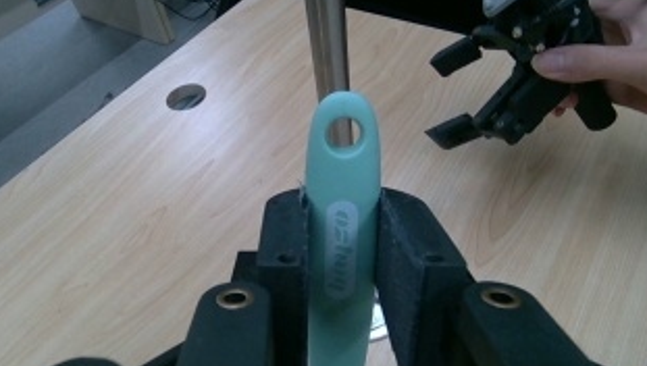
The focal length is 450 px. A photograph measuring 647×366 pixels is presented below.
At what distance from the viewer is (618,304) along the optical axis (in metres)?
0.33

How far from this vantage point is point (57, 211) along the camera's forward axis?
0.44m

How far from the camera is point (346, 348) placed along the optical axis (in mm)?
125

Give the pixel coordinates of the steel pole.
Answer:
[325, 25]

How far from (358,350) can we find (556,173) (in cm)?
35.1

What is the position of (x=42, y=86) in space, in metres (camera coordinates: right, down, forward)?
(-1.060, -0.366, 1.637)

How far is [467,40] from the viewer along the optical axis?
0.40 m

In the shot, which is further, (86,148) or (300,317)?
(86,148)

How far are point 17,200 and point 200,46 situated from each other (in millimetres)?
298

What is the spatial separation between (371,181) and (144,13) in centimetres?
185.9

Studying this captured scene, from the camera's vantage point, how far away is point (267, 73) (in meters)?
0.55

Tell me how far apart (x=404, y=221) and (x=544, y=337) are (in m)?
0.04

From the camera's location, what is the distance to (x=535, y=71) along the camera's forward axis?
32.9 cm

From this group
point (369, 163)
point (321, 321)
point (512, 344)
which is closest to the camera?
point (512, 344)

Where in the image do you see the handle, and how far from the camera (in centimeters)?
(344, 192), 10.2 centimeters

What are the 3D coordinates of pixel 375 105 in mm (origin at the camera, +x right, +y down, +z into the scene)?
(55, -84, 493)

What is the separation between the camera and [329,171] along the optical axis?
3.94 inches

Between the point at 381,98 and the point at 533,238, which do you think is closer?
the point at 533,238

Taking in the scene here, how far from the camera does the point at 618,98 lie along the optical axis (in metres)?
0.36
